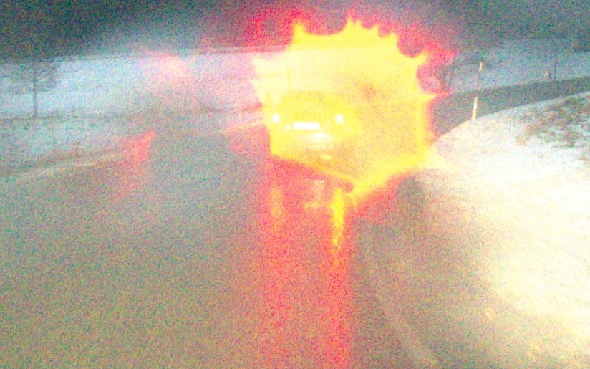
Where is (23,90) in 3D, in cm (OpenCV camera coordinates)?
(-592, -195, 2502)

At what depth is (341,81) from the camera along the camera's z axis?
22.6m

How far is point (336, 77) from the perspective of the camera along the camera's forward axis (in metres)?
22.5

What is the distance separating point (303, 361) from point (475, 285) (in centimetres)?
340

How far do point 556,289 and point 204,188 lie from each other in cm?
956

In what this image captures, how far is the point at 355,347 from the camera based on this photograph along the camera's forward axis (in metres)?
7.40

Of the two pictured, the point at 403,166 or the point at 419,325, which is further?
the point at 403,166

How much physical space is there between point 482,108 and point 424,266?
116ft

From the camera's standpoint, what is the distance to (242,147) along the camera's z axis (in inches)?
900

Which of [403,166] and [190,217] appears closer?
[190,217]

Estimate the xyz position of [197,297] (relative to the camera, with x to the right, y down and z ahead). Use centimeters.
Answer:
(-75, 82, 894)

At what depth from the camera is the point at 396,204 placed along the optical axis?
1685cm

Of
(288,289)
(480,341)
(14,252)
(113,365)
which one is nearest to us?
(113,365)

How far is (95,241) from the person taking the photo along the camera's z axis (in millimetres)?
12135

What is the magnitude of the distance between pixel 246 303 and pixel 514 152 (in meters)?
19.2

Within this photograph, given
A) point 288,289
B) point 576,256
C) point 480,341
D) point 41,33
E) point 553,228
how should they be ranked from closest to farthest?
point 480,341 → point 288,289 → point 576,256 → point 553,228 → point 41,33

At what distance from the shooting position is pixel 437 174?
22281 millimetres

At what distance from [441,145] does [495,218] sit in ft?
52.9

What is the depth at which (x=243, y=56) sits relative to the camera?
74.2 ft

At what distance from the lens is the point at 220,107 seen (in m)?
22.6

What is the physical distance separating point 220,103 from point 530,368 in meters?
16.4

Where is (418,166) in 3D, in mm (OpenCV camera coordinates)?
(2578, -362, 24350)

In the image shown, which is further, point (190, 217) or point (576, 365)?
point (190, 217)
